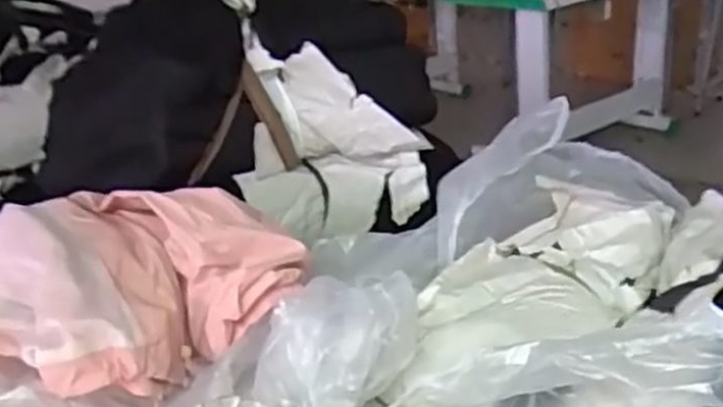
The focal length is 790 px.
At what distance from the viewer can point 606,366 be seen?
1.636 feet

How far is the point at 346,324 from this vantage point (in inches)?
24.05

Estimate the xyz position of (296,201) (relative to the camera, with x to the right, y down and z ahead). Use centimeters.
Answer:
(-7.7, -0.2, 93.7)

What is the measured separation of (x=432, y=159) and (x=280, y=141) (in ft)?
0.658

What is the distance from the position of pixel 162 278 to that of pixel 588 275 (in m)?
0.396

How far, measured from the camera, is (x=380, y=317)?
613mm

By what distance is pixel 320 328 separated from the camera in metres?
0.607

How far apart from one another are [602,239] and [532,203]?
0.442ft

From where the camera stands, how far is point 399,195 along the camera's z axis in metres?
1.007

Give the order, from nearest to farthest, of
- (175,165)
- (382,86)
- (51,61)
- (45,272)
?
(45,272) < (175,165) < (382,86) < (51,61)

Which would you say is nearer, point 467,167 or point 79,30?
point 467,167

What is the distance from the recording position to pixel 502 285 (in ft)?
2.375

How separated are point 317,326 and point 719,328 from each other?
283mm

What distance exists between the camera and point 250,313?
682mm

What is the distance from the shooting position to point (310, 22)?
1.001 meters

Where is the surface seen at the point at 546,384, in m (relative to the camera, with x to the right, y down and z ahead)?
(0.123, 0.120, 0.521)

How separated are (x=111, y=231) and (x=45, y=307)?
13.4 centimetres

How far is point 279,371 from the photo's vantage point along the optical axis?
0.600 meters

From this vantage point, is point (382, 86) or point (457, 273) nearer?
point (457, 273)

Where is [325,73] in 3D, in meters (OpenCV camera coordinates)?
(-0.042, -0.152, 0.946)

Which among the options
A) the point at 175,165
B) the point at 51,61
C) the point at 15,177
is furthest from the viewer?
the point at 51,61

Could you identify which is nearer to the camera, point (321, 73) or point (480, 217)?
point (480, 217)

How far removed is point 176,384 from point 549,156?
0.471 m
